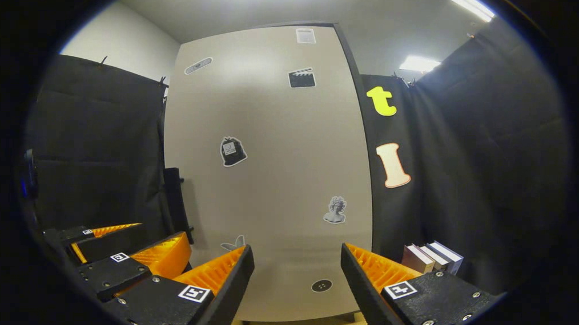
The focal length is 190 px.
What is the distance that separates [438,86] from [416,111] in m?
0.245

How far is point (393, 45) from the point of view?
5.348ft

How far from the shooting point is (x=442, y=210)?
2.366 ft

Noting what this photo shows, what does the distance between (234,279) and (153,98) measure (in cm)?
98.4

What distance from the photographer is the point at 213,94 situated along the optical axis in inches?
8.13

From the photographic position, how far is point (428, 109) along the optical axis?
2.764 feet

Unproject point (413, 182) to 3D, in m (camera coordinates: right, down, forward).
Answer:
(0.694, 0.127, 0.854)

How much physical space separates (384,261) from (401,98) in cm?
120.1

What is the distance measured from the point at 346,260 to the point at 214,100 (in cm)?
24.2

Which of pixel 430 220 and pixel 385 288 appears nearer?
pixel 385 288

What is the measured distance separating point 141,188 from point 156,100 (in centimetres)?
48.9

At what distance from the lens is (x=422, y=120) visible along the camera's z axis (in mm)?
859

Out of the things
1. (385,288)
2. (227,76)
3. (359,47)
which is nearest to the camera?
(385,288)

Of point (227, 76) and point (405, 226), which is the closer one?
point (227, 76)

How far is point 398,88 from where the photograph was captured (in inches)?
37.66

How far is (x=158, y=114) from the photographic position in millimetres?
699

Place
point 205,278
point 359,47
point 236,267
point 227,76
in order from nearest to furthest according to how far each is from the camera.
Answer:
point 205,278
point 236,267
point 227,76
point 359,47

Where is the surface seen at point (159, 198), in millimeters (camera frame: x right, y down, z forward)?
(-545, 168, 611)

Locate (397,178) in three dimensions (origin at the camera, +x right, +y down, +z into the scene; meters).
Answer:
(0.593, 0.096, 0.876)

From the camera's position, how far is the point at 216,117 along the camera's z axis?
0.675ft

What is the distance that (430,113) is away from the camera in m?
0.834

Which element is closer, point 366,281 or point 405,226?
point 366,281

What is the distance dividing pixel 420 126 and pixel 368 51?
4.362 feet
